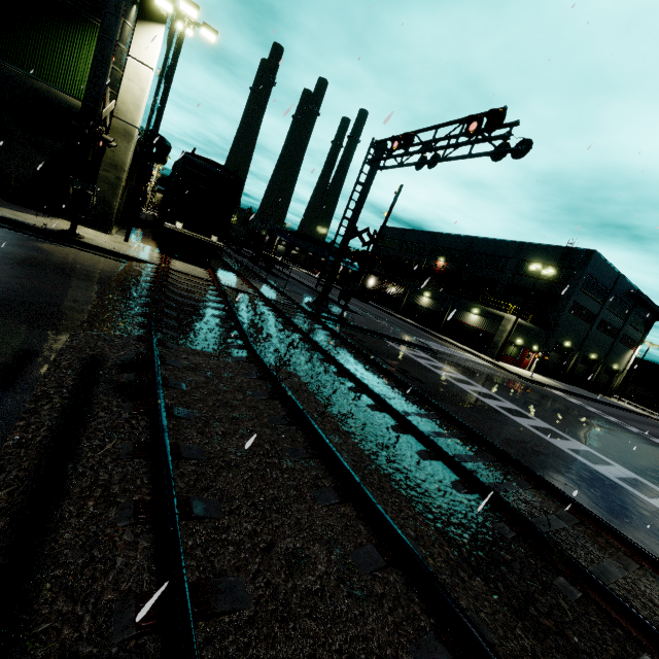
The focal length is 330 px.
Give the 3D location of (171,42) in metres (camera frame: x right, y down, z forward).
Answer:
(-9.71, -17.62, 20.25)

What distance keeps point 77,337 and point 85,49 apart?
15.0 meters

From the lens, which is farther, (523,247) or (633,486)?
(523,247)

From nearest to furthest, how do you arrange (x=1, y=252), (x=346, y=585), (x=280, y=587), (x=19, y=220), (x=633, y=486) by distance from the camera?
(x=280, y=587) < (x=346, y=585) < (x=1, y=252) < (x=633, y=486) < (x=19, y=220)

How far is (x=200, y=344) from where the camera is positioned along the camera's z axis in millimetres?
7051

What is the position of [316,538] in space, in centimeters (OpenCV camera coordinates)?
(-12, 200, 316)

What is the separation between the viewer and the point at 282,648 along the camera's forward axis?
7.09ft

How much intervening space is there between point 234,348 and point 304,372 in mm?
1730

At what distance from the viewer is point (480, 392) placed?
14.8m

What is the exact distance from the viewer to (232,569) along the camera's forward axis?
254 centimetres

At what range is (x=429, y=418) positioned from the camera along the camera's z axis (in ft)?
26.1

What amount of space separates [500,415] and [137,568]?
1241cm

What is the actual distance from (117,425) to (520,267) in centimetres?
4855

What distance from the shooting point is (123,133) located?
14.5m

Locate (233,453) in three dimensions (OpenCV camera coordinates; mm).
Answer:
(-1147, 1478, 3926)

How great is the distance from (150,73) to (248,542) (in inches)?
734

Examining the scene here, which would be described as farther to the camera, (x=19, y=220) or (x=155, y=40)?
(x=155, y=40)

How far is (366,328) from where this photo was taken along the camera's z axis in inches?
738

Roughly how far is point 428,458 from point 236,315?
6398 millimetres

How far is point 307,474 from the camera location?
13.3 ft

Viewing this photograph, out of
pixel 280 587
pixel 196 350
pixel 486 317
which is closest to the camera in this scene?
pixel 280 587

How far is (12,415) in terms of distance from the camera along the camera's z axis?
340 centimetres
